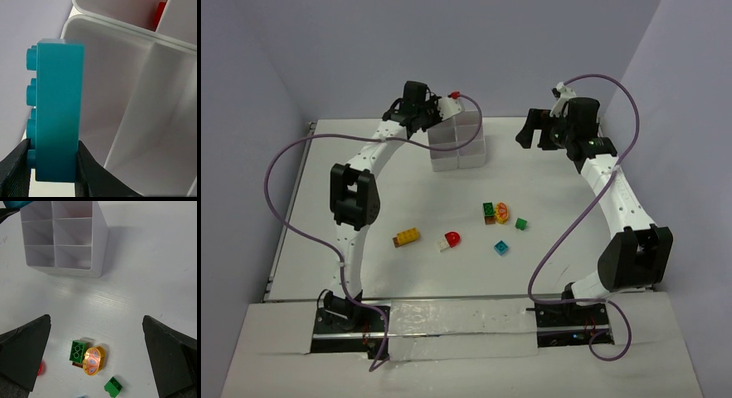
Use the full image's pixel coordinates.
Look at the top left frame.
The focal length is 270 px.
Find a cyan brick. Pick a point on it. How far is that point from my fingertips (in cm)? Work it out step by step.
Where the fingertips would meet: pixel (52, 145), depth ≈ 14.9 cm
Cyan brick: pixel (59, 108), depth ≈ 11.4 cm
Ahead = object depth − fingertip depth = 11.4 − 14.9 = -3.5 cm
Right of the fingertips ≈ 0.4 cm
Down from the fingertips ≈ -2.0 cm
Distance = √(ahead² + right² + down²) = √((-3.5)² + 0.4² + (-2.0)²) = 4.1 cm
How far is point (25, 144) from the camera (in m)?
0.133
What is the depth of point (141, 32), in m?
0.150
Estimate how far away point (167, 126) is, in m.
0.258
